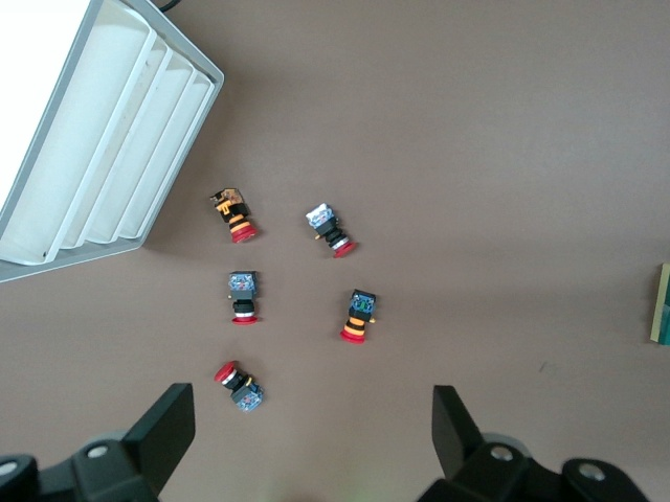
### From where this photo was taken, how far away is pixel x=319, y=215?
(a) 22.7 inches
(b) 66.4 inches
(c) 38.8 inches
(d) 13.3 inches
(a) 22.7 inches

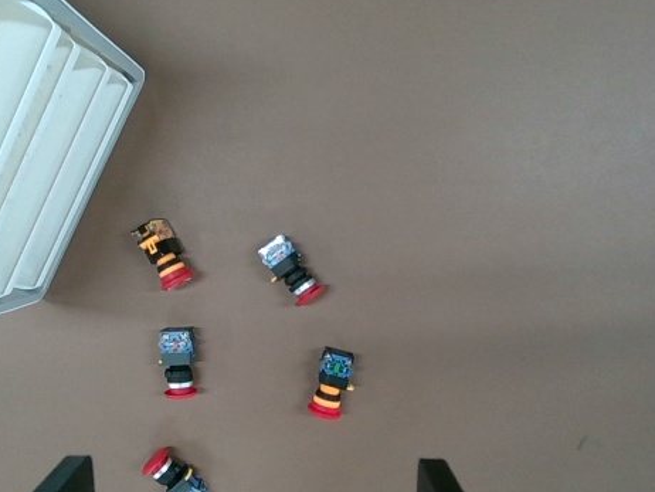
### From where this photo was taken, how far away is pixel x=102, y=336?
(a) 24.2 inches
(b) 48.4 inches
(a) 24.2 inches

